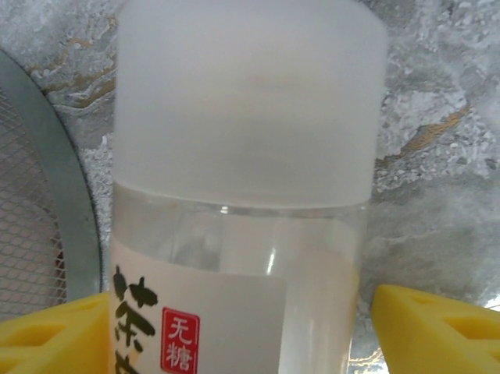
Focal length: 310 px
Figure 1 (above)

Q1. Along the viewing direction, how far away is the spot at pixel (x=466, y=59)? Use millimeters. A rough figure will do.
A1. 80 mm

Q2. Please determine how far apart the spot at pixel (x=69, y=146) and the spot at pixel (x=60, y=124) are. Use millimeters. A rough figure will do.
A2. 10 mm

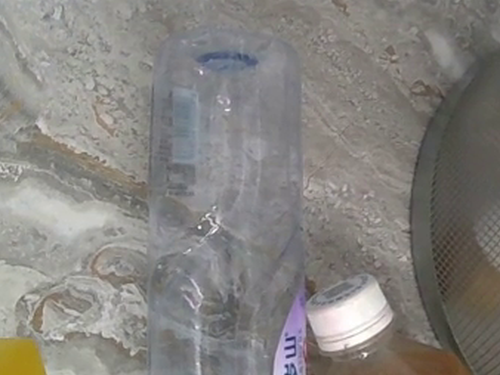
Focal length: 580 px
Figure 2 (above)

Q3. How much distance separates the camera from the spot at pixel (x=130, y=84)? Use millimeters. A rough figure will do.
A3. 237 mm

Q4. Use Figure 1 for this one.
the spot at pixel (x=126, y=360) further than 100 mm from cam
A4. nope

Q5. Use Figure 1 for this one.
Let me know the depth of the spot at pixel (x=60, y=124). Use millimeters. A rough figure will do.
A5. 126 mm

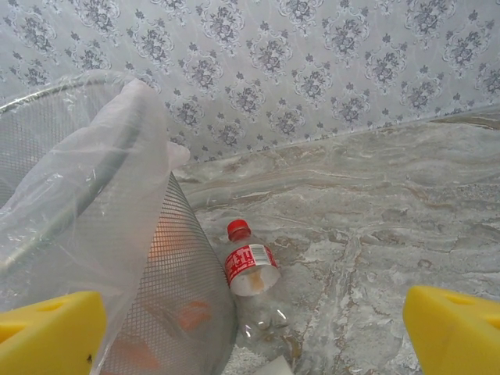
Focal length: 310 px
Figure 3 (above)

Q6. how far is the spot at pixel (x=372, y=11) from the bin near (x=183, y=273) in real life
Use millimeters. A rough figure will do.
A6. 433 mm

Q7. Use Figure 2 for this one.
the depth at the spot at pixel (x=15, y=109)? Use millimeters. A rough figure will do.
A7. 225 mm

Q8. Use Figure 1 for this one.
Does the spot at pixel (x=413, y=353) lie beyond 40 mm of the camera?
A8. yep

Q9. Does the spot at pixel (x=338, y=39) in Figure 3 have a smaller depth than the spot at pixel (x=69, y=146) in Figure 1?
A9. nope

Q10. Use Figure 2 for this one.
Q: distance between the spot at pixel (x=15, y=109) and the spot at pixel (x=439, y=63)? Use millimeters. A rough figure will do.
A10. 194 mm

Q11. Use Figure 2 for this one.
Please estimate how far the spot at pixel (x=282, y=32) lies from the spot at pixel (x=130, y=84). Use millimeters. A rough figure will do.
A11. 72 mm

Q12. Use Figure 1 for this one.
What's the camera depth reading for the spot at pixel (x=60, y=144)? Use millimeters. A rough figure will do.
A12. 122 mm

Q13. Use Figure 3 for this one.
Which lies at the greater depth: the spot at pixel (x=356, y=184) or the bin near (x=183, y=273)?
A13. the spot at pixel (x=356, y=184)

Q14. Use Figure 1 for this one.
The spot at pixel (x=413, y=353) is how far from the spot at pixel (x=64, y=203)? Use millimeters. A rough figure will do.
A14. 123 mm

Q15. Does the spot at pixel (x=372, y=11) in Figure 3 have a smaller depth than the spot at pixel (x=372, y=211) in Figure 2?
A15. nope

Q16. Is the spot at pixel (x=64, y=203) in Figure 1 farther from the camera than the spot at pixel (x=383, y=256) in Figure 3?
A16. nope

